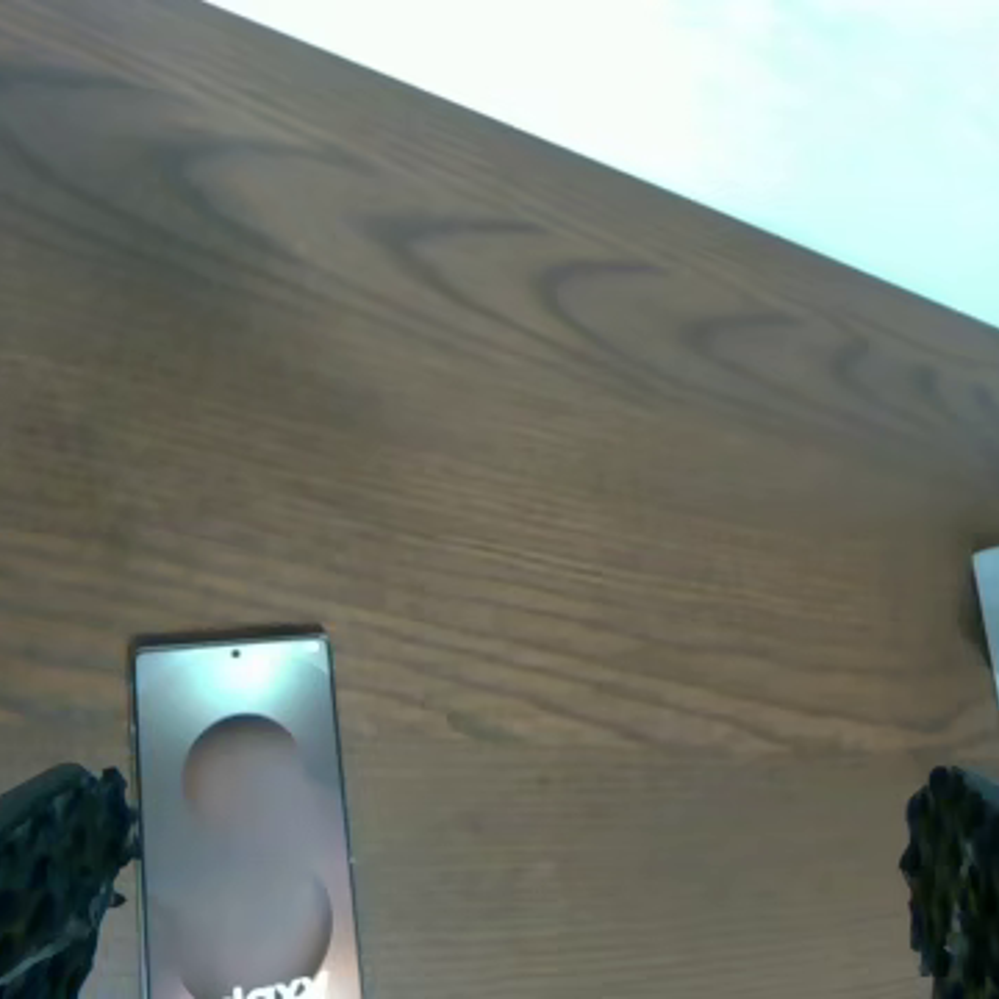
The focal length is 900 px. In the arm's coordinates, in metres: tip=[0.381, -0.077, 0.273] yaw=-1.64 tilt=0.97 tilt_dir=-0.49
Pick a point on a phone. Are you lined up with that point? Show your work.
Phone: pixel (251, 928)
Spot straight below the gripper: (107, 851)
Error right in the image ≈ 0.052 m
Error up in the image ≈ -0.024 m
Image right, in the arm's axes = (cos(yaw), sin(yaw)) = (cos(-1.64), sin(-1.64)) = (-0.069, -0.998)
Image up, in the arm's axes = (-sin(yaw), cos(yaw)) = (0.998, -0.069)
Move = error right × image right + error up × image up = 0.052 × (-0.069, -0.998) + (-0.024) × (0.998, -0.069) = (-0.028, -0.050) m
New position = tip + move = (0.381, -0.077) + (-0.028, -0.050) = (0.353, -0.127) m
Length of the move = √((-0.028)² + (-0.050)²) = 0.057 m
Lined up (within 0.02 m)? 0.057 ≥ 0.02, so no
